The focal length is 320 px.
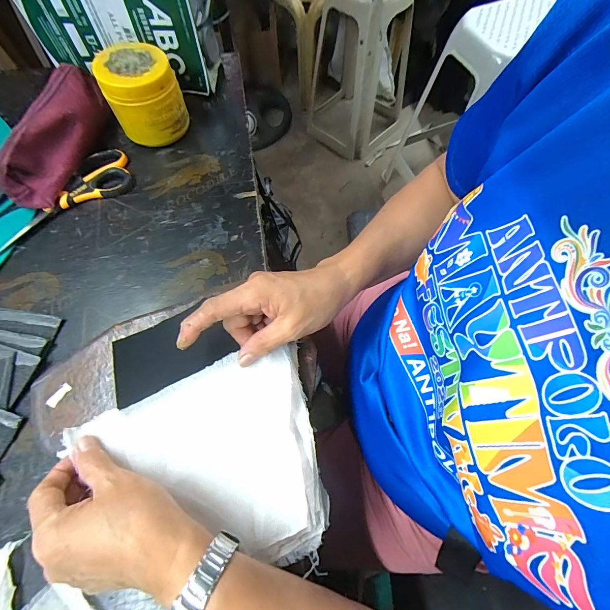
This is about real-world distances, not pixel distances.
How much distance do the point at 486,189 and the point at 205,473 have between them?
302mm

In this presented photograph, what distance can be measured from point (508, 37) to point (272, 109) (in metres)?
1.035

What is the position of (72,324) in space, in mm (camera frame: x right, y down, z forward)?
(-262, 21, 360)

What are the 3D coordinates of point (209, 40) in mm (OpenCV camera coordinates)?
(-148, -410, 498)

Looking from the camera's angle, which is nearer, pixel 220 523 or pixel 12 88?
pixel 220 523

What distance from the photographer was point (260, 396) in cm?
29.4

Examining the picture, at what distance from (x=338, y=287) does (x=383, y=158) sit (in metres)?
1.339

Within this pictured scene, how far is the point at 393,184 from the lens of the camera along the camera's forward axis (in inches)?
53.52

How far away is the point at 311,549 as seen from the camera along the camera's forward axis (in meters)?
0.271

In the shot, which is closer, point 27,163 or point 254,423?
point 254,423

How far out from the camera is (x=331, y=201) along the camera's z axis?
1371mm

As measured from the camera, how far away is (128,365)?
29.6 cm

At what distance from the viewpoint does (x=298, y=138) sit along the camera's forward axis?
1.509 m

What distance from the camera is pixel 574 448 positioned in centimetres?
15.1

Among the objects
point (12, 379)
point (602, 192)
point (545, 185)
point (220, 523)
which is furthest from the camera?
point (12, 379)

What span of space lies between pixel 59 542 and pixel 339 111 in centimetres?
169.2

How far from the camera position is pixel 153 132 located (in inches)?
17.56

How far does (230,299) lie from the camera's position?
263mm

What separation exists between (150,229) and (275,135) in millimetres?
1294

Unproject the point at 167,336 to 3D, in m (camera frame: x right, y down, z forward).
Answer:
(-0.133, 0.031, 0.310)

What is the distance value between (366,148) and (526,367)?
1455mm

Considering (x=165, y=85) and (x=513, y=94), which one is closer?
(x=513, y=94)

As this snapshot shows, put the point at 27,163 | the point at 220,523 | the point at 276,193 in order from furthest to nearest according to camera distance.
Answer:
1. the point at 276,193
2. the point at 27,163
3. the point at 220,523
